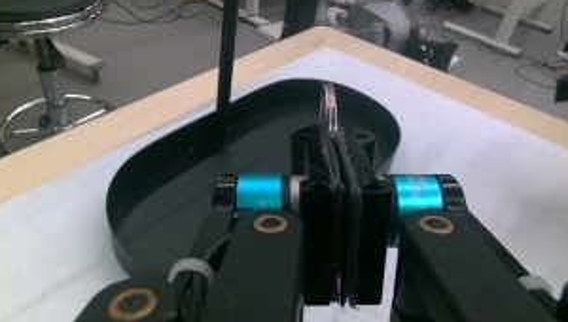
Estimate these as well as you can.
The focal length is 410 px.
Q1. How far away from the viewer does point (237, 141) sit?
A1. Approximately 40.6 cm

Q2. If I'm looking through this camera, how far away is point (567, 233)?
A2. Approximately 36.1 cm

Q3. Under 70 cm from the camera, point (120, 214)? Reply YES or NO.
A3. YES

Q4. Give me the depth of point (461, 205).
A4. Approximately 8.5 cm

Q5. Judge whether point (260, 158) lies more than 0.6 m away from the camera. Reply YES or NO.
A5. NO

